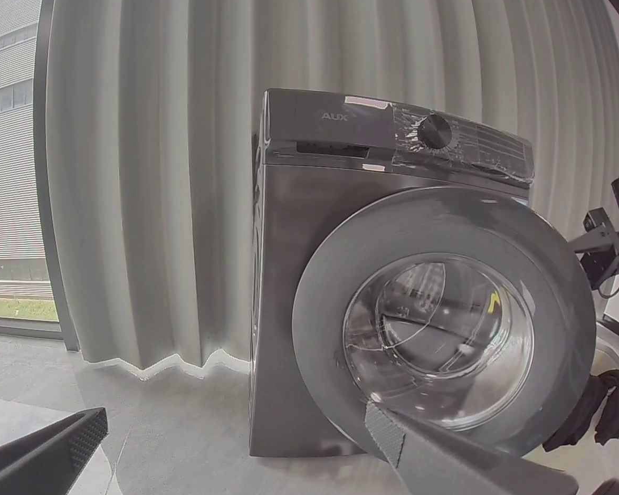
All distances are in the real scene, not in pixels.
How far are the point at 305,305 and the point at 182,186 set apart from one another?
538mm

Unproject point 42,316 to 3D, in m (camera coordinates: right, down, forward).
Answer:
(-1.296, 0.328, 0.906)

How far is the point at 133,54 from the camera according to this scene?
0.608m

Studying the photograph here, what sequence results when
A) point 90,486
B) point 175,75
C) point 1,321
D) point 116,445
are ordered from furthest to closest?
1. point 1,321
2. point 175,75
3. point 116,445
4. point 90,486

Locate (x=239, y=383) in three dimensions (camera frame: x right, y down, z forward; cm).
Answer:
(-23.2, 48.9, 88.6)

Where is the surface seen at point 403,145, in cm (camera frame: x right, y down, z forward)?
(16.5, -17.1, 46.4)

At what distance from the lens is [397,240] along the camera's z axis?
48.6 centimetres

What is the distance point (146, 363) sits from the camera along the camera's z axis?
0.828m

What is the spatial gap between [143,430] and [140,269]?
506 millimetres

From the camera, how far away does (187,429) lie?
0.640 metres

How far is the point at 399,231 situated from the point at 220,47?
0.740 metres

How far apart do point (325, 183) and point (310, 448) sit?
0.636m

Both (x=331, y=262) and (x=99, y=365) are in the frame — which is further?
(x=99, y=365)

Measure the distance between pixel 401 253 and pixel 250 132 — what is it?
21.57 inches

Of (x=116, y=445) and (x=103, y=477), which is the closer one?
(x=103, y=477)

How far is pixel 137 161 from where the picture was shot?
696 mm

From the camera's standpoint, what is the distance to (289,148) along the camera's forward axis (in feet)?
1.413

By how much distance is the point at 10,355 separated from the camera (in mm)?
659

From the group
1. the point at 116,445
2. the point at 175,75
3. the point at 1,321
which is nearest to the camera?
the point at 116,445

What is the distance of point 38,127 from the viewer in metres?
0.613

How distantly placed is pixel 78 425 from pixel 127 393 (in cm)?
93.6

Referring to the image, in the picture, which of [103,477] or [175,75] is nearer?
[103,477]

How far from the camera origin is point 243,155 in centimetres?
78.7
